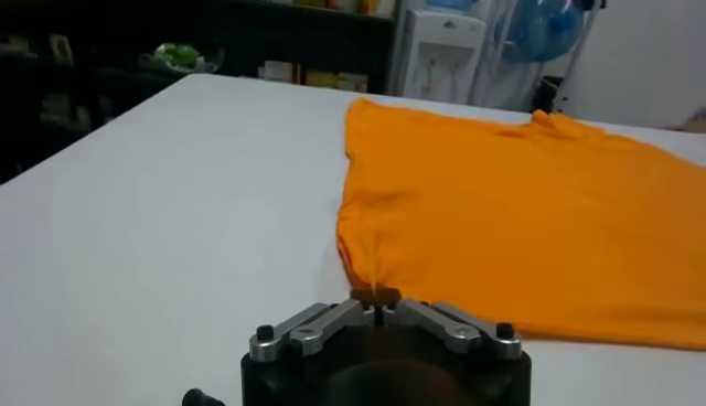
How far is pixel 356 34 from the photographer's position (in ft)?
5.908

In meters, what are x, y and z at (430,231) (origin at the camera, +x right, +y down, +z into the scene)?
(0.065, 0.021, 0.316)

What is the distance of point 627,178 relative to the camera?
46.7 centimetres

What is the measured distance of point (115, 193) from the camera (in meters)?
0.314

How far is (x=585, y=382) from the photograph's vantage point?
8.18 inches

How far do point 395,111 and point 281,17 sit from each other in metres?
1.495

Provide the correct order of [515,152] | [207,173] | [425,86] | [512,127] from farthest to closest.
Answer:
[425,86]
[512,127]
[515,152]
[207,173]

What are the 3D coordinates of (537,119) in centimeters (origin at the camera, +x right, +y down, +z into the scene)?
(31.4, -15.0, 62.3)

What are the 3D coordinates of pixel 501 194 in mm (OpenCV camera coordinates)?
(156, -12, 389)

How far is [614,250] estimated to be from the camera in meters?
0.323

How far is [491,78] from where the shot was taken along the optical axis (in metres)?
1.944

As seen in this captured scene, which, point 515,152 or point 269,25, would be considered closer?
point 515,152

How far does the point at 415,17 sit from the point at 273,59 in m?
0.775

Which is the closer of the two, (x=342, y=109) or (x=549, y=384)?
(x=549, y=384)

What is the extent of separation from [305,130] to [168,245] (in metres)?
0.261

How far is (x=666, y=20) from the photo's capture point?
69.70 inches

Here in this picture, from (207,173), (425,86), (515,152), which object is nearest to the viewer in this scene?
(207,173)

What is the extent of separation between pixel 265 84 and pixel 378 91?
4.374ft

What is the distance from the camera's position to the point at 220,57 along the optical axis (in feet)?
5.953

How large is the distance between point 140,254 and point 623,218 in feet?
1.475

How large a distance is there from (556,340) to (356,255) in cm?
14.3

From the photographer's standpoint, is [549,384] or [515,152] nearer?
[549,384]

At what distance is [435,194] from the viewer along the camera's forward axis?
0.371 metres
